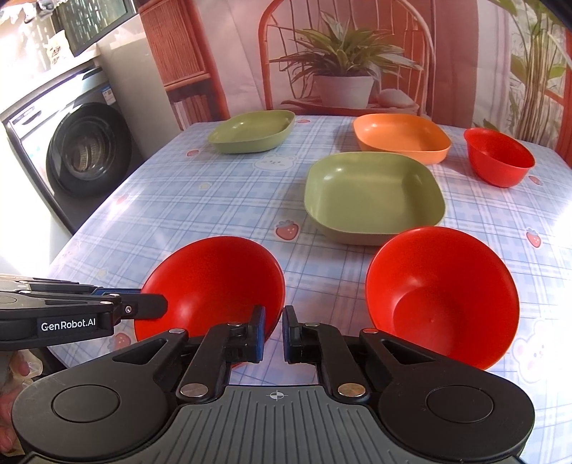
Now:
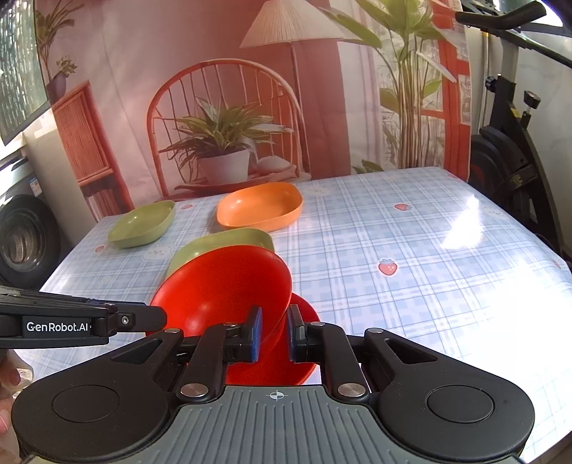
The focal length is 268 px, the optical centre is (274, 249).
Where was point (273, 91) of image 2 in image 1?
[408, 24]
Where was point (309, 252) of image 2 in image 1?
[461, 198]
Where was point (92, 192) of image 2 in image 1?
[181, 97]
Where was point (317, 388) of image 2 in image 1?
on the gripper
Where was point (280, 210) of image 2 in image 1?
[418, 145]
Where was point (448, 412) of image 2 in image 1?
on the gripper
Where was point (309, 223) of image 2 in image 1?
[453, 168]
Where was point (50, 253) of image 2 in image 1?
[119, 164]
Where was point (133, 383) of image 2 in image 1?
on the gripper
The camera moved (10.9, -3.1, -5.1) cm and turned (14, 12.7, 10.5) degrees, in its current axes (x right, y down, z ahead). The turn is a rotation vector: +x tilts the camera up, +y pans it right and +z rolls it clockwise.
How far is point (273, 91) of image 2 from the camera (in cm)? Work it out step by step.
Same point in image 1: (408, 24)
Lens distortion: too large to triangulate
Depth: about 56.8 cm
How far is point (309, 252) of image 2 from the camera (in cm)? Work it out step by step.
Same point in image 1: (461, 198)
Lens distortion: too large to triangulate
Depth: about 37.6 cm
